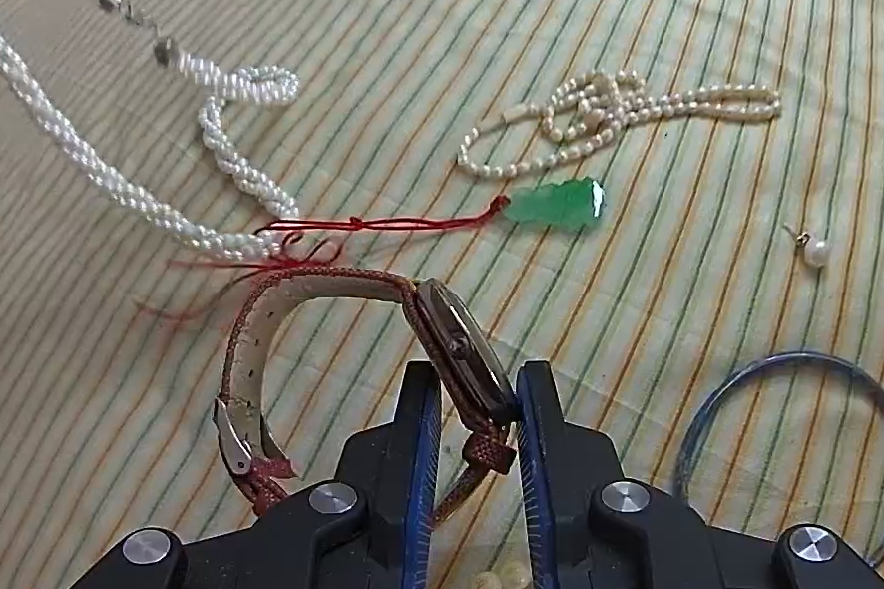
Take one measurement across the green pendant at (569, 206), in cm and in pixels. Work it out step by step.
Actual size: about 3.1 cm
Opposite edges: (505, 215), (606, 201)
Size in pixels = sqrt((606 - 505)^2 + (215 - 201)^2) = 102 px
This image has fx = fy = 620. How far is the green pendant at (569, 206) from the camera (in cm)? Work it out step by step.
Depth = focal length * actual size / size in pixels = 620 * 3.1 / 102 = 18.8 cm
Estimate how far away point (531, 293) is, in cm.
17.3
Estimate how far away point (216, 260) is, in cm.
19.3
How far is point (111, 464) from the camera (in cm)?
16.0
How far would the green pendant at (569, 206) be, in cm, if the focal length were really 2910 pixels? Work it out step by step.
Depth = focal length * actual size / size in pixels = 2910 * 3.1 / 102 = 88.4 cm
